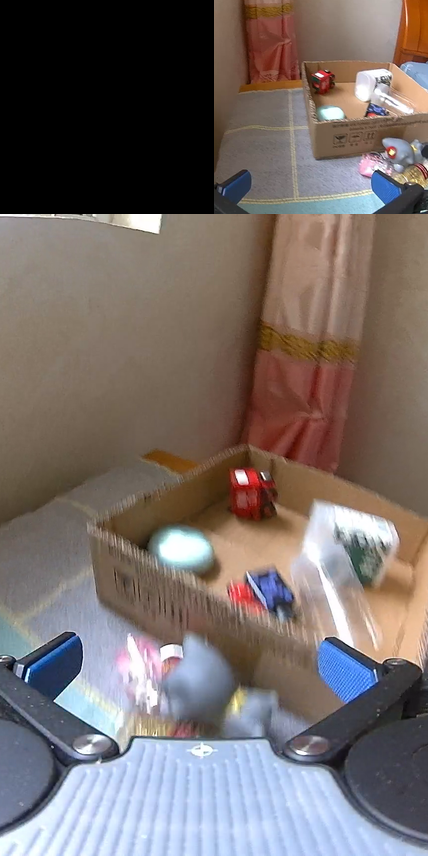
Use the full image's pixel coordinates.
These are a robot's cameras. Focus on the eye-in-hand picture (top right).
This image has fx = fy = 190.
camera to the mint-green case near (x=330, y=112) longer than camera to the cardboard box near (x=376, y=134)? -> yes
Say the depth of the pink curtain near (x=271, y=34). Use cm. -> 77.0 centimeters
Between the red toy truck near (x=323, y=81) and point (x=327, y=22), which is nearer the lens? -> the red toy truck near (x=323, y=81)
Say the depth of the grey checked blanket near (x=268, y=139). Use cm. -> 31.8 centimeters
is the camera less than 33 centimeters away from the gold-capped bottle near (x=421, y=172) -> yes
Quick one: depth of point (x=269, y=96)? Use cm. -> 43.4 centimeters
